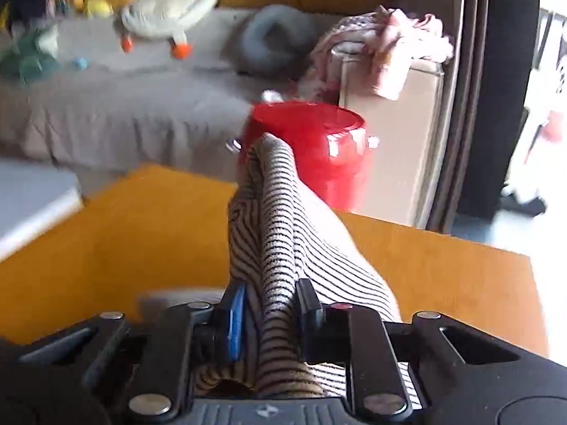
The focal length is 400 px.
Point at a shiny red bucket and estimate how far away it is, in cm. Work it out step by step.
Position in the image: (332, 146)
Endpoints: (248, 117), (368, 171)
Span in the image = sqrt((368 - 248)^2 + (171 - 117)^2) = 132 px
Physical span ≈ 24.3 cm
Depth = focal length * physical span / span in the image = 400 * 24.3 / 132 = 73.6 cm
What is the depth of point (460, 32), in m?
0.923
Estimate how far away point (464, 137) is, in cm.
106.3
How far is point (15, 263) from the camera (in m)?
0.349
